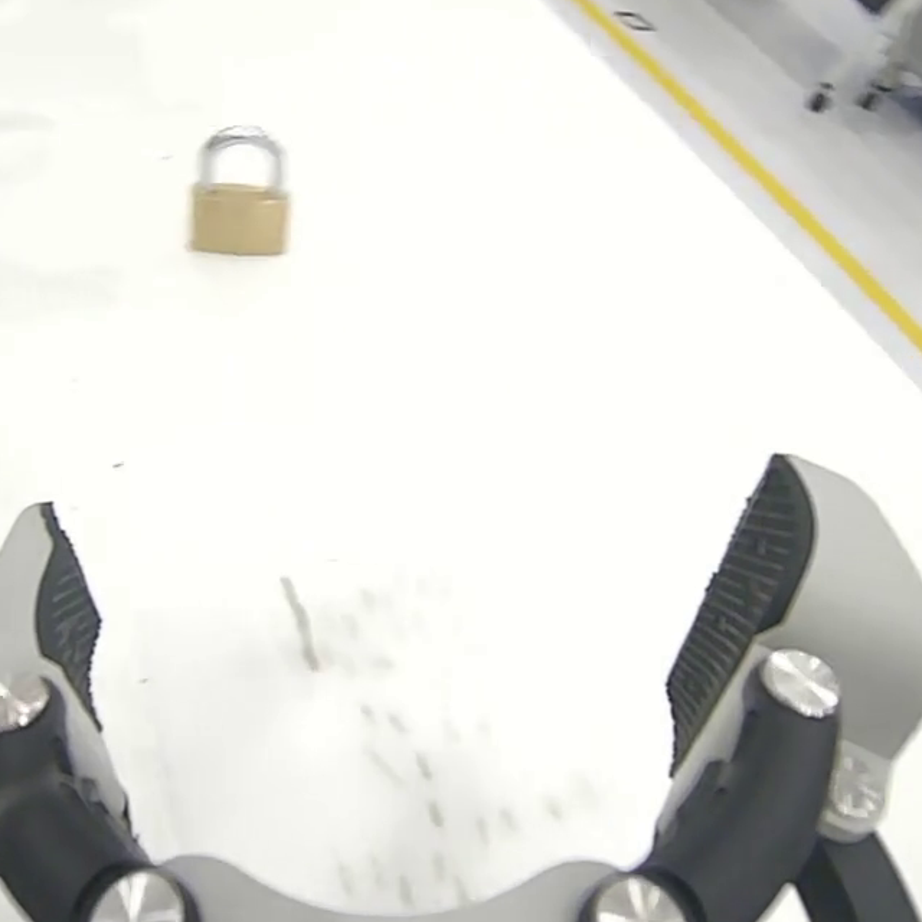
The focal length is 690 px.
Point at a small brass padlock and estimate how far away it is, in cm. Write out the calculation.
Pixel: (242, 200)
Edge pixels: (190, 191), (288, 191)
Size in the image = 288 - 190 = 98 px
Actual size ≈ 4.3 cm
Distance from the camera = focal length × actual size / size in the image = 690 × 4.3 / 98 = 30.3 cm
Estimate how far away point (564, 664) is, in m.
0.250
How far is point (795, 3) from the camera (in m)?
2.851
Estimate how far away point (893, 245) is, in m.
1.961
